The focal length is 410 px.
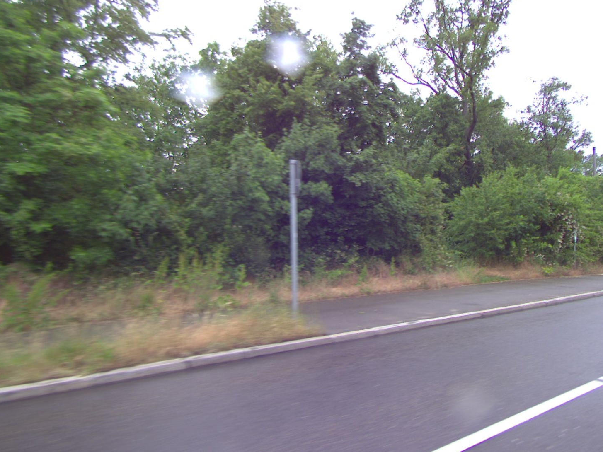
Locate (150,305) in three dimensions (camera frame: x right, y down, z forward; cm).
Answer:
(-337, 171, 928)

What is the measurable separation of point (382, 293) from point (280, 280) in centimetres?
327

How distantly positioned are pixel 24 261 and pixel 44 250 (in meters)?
0.88

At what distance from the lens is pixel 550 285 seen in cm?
1257

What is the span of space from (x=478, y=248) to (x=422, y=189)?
4492 mm

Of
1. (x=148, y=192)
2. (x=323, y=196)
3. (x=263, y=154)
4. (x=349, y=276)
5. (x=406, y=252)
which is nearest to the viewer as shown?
(x=148, y=192)

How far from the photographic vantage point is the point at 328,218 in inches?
555

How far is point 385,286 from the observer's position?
13.1 meters

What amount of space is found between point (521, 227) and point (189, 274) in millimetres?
15111

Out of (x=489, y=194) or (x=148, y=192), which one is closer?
(x=148, y=192)

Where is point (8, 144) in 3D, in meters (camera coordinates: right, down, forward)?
(-7.53, -2.02, 10.91)

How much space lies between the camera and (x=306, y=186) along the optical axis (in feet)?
42.4

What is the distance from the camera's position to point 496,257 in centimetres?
1921

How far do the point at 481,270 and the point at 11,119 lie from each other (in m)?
15.0

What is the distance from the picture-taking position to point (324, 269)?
44.1 feet

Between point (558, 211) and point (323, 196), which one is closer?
point (323, 196)

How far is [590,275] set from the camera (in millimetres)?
16239

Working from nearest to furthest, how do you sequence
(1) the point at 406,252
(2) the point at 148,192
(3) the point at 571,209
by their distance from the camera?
(2) the point at 148,192 < (1) the point at 406,252 < (3) the point at 571,209

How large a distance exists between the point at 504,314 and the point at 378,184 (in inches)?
275

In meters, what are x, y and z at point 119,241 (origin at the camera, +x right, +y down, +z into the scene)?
(-4.54, 0.38, 10.38)

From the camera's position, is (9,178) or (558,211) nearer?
(9,178)

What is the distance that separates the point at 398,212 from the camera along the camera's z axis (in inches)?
560

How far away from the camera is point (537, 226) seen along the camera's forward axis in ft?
62.0
